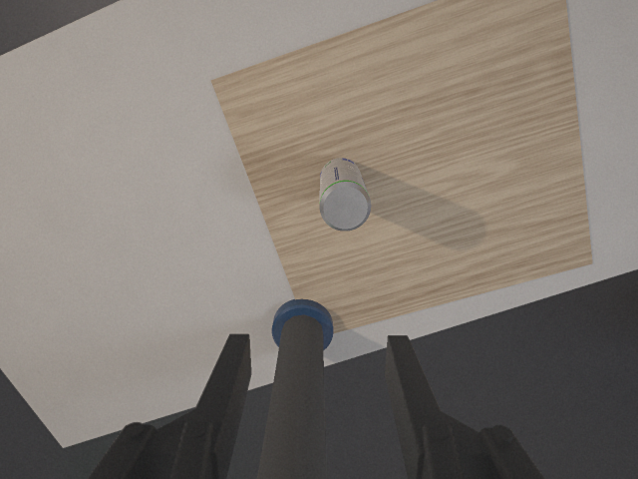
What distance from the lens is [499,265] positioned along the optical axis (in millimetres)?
613

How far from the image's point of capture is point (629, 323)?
4.766 feet

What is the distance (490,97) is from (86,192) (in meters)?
0.533

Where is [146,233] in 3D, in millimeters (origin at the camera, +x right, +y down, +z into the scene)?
(-239, -9, 600)

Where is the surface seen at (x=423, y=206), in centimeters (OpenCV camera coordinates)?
(13.9, -4.5, 58.1)

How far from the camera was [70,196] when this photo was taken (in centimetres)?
58.2

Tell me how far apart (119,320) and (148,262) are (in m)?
0.111

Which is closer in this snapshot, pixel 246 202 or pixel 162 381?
pixel 246 202

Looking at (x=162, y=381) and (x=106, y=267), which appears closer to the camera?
(x=106, y=267)

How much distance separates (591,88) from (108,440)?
1853 mm

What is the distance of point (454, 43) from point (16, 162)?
568 mm

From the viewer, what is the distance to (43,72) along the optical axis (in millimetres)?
525

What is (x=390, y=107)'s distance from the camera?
53.5 centimetres

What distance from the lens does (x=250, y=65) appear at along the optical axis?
1.710ft

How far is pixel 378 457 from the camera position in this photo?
65.99 inches

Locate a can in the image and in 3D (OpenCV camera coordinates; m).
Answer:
(343, 196), at (0.025, -0.044, 0.438)

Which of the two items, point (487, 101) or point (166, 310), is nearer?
point (487, 101)

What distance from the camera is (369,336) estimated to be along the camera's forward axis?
25.99 inches
